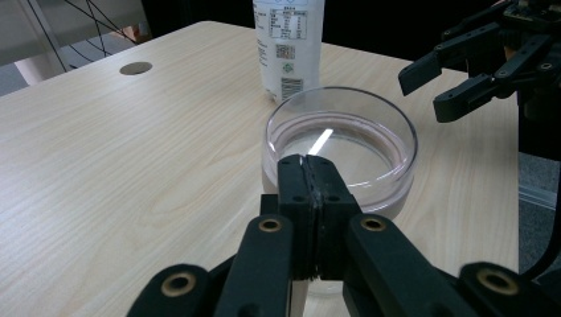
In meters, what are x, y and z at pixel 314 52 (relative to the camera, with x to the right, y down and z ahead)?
(0.035, -0.112, 0.302)

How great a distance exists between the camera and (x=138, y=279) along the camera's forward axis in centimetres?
19.6

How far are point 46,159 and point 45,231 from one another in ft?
0.323

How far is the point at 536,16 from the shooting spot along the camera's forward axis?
22.0 cm

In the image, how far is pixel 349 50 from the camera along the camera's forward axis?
19.60 inches

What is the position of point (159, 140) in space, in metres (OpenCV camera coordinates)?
(-0.131, -0.020, 0.310)

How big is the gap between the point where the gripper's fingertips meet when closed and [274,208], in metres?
0.027

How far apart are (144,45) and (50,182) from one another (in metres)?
0.342

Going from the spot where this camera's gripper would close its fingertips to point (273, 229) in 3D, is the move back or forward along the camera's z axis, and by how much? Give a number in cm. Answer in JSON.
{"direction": "back", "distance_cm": 4.3}

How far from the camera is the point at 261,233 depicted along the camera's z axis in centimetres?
6.9

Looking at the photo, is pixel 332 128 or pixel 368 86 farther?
pixel 368 86

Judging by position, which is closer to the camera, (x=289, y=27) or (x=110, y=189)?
(x=110, y=189)

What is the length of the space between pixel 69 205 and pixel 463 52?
0.374m

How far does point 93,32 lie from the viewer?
1353mm

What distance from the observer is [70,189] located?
0.256 meters

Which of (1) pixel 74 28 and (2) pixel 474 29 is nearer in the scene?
(2) pixel 474 29

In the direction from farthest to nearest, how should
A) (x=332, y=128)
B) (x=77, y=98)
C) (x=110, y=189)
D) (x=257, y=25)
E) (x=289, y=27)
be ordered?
(x=77, y=98) > (x=257, y=25) > (x=289, y=27) > (x=110, y=189) > (x=332, y=128)

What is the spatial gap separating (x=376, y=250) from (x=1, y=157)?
1.231 feet

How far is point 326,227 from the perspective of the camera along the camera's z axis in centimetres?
7.8

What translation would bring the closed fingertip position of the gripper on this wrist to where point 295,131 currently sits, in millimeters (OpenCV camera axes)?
(-1, -24, 59)

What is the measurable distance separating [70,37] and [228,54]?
1.250m

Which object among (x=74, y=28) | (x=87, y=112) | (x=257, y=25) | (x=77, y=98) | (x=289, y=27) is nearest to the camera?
(x=289, y=27)

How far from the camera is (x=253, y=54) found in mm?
485

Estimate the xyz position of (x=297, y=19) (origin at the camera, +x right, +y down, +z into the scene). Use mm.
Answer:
(16, -137, 280)

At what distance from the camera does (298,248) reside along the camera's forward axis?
0.080 metres

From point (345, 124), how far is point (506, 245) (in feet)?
0.537

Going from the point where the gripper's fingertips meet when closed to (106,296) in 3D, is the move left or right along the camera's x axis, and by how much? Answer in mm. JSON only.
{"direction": "left", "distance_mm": 124}
